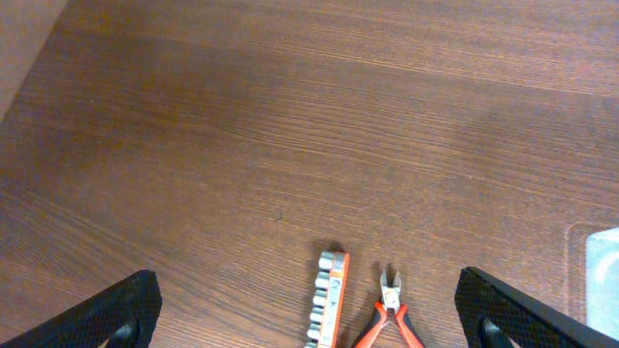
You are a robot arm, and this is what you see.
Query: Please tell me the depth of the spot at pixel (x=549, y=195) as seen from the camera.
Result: It's roughly 26.4 cm from the lens.
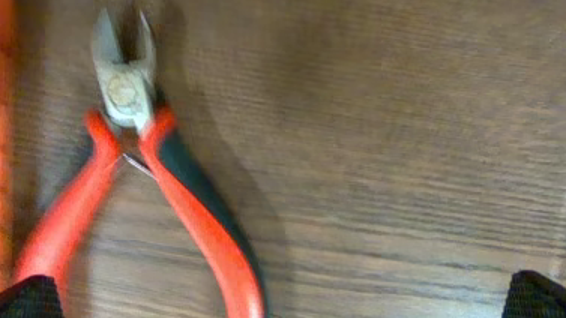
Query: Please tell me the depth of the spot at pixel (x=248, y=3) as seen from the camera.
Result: It's roughly 13.6 cm from the lens.
